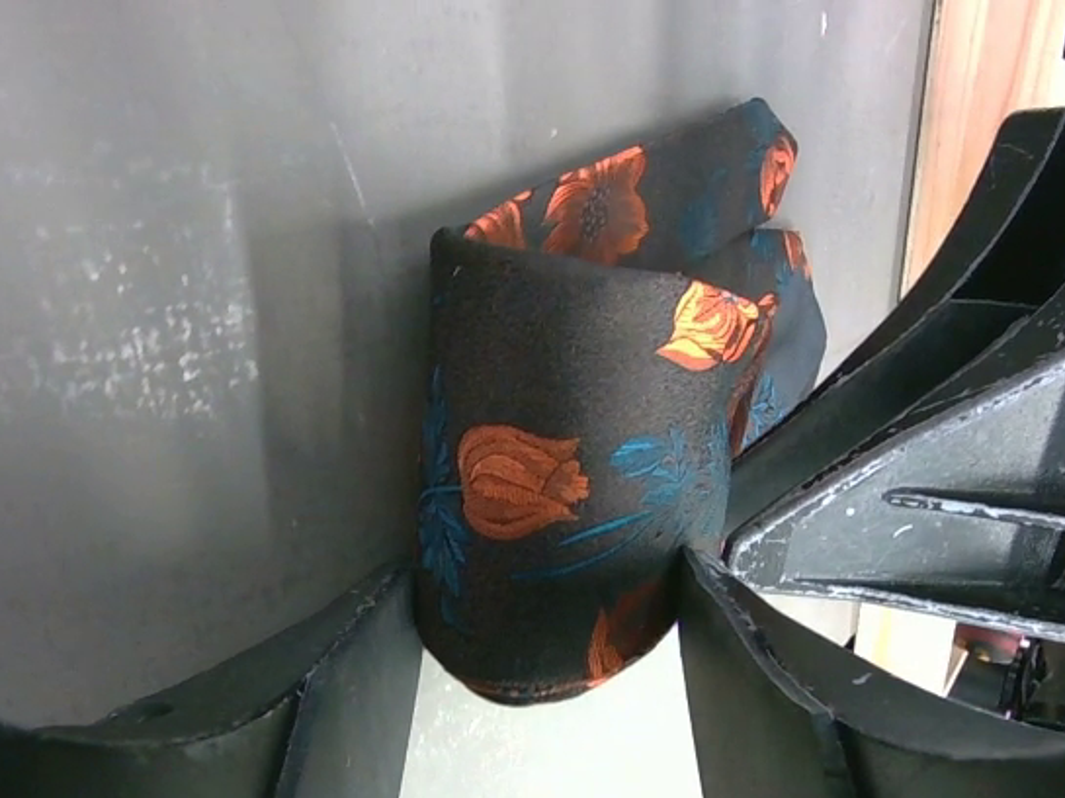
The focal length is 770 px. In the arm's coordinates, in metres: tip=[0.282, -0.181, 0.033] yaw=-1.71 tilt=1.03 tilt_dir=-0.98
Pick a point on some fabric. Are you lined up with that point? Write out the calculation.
Fabric: at (630, 331)
Spot straight below the gripper: (546, 568)
Gap right in the picture ≈ -0.009 m (measured in the arm's xy plane; from this camera angle, the point appears right of the landing spot)
Gap up in the picture ≈ 0.047 m
Picture right, in the arm's axes = (cos(yaw), sin(yaw)) = (cos(-1.71), sin(-1.71)) = (-0.139, -0.990)
Picture up, in the arm's axes = (-sin(yaw), cos(yaw)) = (0.990, -0.139)
Move = gap right × picture right + gap up × picture up = -0.009 × (-0.139, -0.990) + 0.047 × (0.990, -0.139) = (0.048, 0.002) m
Target = tip + move = (0.282, -0.181) + (0.048, 0.002) = (0.330, -0.179) m
Distance to move = √(0.048² + 0.002²) = 0.048 m
Lined up (within 0.02 m)? 0.048 ≥ 0.02, so no
